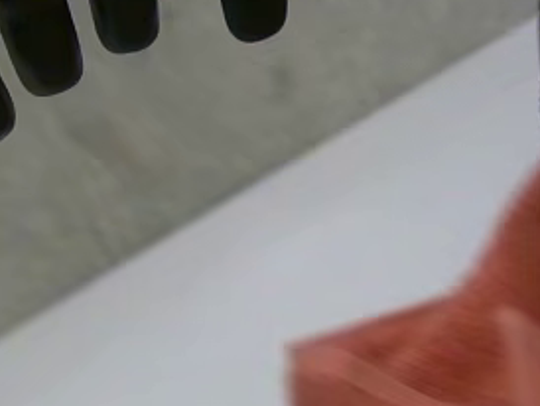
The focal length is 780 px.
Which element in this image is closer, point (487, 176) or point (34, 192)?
point (487, 176)

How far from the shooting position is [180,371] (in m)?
0.42

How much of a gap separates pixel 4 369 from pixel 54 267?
11.6 centimetres

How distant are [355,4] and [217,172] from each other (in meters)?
0.22

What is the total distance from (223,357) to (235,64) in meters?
0.36

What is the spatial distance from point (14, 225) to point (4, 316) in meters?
0.07

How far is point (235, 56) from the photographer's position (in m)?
0.71

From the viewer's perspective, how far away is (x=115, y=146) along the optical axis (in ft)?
2.17

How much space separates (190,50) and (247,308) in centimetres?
30.6

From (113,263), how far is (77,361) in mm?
177

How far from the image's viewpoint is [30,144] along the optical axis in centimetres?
62.7

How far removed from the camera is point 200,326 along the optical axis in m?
0.46

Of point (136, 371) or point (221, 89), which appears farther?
point (221, 89)

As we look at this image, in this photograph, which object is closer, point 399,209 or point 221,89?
point 399,209

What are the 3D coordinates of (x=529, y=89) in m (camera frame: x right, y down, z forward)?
(0.212, -0.092, 0.647)

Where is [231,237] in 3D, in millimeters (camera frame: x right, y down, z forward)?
(-30, 28, 604)

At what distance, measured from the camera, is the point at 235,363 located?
1.302 ft

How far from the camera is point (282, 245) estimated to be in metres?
0.54

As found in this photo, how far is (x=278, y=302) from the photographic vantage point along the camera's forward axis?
0.45m

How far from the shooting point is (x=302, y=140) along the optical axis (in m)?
0.75

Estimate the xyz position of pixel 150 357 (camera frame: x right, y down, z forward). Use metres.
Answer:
(-0.071, 0.092, 0.452)
